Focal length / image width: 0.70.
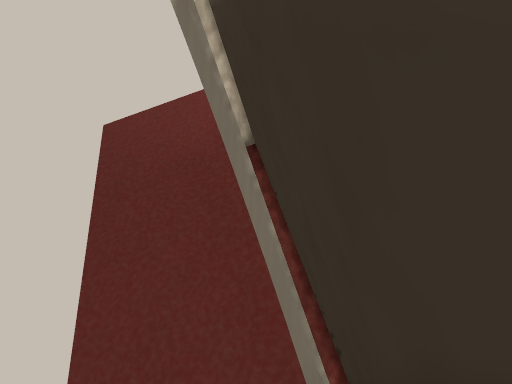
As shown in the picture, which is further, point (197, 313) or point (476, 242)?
point (197, 313)

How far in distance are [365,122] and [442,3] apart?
14.4cm

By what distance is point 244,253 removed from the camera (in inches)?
105.44

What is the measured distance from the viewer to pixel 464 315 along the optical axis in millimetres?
238

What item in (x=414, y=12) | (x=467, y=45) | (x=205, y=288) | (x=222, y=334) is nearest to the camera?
(x=467, y=45)

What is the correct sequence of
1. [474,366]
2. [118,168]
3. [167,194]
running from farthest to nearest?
[118,168] > [167,194] > [474,366]

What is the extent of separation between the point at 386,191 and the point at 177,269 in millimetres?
2597

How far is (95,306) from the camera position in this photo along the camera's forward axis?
2.692 m

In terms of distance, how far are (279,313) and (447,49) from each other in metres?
2.295

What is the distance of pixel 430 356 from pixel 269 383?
6.327ft

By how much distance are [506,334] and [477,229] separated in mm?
62

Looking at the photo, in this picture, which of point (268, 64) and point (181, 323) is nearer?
point (268, 64)

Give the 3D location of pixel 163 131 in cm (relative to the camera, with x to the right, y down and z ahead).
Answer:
(-104.9, -68.6, 409.4)

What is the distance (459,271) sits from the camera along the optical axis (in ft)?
0.733

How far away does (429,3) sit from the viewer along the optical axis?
0.162 metres

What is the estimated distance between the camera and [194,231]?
295.0 centimetres

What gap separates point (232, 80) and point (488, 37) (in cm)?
304.2

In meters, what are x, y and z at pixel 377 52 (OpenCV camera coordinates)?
(0.077, -0.089, 0.229)

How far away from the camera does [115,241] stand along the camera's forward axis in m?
3.100

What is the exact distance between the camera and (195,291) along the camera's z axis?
2563 mm

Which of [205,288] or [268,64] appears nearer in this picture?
[268,64]

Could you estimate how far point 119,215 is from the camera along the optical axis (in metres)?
3.314

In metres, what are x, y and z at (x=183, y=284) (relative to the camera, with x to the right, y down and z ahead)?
(-0.528, 0.674, 2.628)
